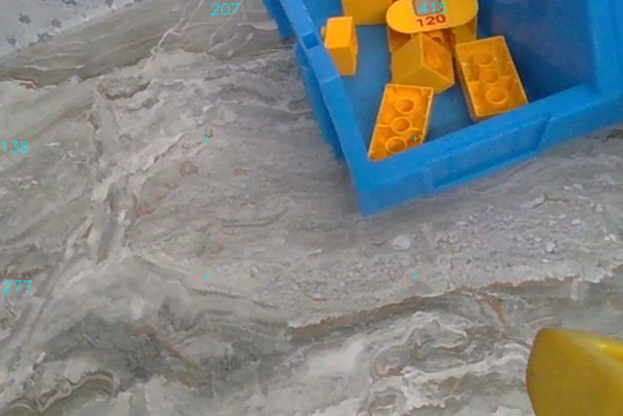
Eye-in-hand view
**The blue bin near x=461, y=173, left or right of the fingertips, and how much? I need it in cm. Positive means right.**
12.2

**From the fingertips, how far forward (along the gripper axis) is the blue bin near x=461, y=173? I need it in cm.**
21.5

